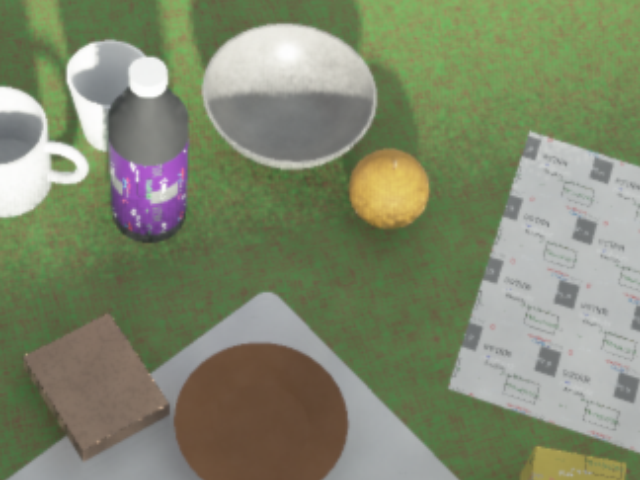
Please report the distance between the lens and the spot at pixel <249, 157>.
The camera is 1.39 metres from the spot at pixel <249, 157>.
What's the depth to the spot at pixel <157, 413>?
Around 1.27 metres.
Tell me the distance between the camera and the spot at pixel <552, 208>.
About 1.44 metres.
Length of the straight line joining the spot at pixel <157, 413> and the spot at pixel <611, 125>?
It comes to 0.54 metres.
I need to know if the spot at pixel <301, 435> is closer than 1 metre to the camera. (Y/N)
N
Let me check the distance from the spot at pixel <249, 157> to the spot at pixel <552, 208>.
Around 0.29 metres.
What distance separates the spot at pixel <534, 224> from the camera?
The spot at pixel <534, 224> sits about 1.43 metres away.
